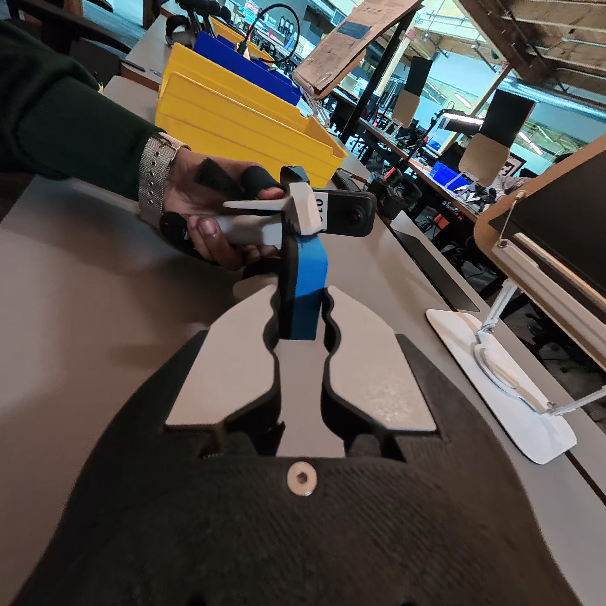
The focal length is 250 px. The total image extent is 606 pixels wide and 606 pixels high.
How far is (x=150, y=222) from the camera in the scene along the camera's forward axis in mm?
246

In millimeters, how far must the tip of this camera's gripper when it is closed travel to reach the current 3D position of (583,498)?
412

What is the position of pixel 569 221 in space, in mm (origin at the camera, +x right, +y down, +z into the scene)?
(295, -90, 282)

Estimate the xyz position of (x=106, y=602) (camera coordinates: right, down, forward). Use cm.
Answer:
(-2.8, 4.3, 3.7)

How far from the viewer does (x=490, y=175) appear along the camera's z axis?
1.64 metres

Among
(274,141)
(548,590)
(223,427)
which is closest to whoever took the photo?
(548,590)

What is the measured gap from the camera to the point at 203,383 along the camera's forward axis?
7.5 cm

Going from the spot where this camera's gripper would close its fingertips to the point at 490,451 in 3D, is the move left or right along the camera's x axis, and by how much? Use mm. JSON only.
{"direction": "right", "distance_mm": 44}

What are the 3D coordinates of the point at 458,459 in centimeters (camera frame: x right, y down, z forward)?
(3.6, 3.6, 5.8)

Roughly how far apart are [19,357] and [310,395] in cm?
19.0

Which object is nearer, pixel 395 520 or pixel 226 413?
pixel 395 520

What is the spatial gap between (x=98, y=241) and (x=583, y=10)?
7550 millimetres

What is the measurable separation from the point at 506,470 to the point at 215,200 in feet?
0.80

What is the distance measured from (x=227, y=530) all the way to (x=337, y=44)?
4.792 ft

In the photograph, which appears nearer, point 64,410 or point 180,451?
point 180,451

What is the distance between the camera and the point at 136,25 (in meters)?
4.01

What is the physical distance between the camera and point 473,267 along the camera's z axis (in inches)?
113.61

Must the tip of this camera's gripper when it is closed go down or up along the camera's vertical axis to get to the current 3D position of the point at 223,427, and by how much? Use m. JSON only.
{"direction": "down", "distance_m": 0.039}

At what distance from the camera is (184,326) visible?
0.21 m

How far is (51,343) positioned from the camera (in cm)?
15.9

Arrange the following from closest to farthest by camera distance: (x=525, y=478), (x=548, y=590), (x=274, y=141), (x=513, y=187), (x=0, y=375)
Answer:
(x=548, y=590)
(x=0, y=375)
(x=525, y=478)
(x=274, y=141)
(x=513, y=187)

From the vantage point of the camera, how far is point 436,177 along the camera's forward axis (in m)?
2.01

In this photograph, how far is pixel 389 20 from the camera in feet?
2.97

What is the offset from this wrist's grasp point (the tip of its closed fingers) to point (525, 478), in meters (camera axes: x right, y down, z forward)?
(0.233, 0.191, 0.120)

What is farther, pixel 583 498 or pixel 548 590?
pixel 583 498

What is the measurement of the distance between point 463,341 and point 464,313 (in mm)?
96

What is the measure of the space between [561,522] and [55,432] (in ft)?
1.39
